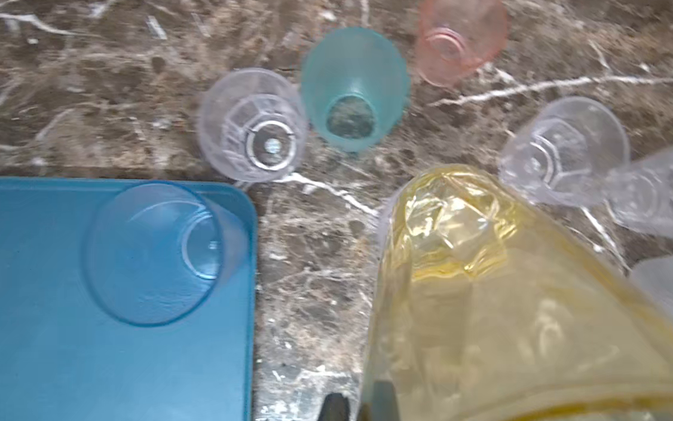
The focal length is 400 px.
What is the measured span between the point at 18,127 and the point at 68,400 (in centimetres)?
24.3

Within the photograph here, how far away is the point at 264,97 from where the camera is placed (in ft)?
1.16

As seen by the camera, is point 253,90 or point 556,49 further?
point 556,49

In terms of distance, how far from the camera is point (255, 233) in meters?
0.39

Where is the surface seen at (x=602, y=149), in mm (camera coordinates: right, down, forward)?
(231, -50, 330)

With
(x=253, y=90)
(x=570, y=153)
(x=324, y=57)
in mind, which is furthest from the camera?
(x=570, y=153)

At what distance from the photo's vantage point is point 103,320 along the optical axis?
0.39m

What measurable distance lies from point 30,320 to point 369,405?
418 mm

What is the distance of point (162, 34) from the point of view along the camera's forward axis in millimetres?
404

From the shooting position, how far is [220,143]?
343 millimetres

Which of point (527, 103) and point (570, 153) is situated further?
point (527, 103)

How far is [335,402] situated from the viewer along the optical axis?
9.0cm

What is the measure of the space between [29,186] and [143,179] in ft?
0.33

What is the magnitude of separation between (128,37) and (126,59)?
0.070ft

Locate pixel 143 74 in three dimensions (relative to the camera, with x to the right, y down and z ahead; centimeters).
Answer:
(-18.9, -12.7, 40.3)

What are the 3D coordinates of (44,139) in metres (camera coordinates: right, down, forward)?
(-0.279, -0.065, 0.403)

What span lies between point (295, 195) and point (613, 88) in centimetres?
34.9

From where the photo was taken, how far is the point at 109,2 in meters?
0.41

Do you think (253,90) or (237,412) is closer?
(253,90)

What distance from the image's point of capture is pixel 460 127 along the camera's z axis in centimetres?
40.0

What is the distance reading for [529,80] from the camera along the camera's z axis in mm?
400

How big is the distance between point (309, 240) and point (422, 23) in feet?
0.78

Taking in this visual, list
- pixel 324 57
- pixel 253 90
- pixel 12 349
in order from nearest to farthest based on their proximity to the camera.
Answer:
1. pixel 324 57
2. pixel 253 90
3. pixel 12 349
